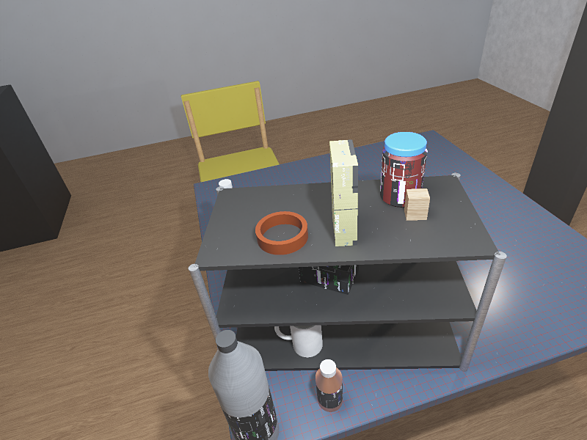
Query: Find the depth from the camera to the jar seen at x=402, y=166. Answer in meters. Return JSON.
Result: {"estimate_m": 0.680}
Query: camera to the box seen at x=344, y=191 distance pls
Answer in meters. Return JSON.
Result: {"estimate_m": 0.599}
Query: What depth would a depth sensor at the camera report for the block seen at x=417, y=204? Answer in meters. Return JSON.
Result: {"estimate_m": 0.685}
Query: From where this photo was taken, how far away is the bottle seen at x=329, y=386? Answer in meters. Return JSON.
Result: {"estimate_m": 0.723}
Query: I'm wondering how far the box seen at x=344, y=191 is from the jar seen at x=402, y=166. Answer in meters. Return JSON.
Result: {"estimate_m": 0.148}
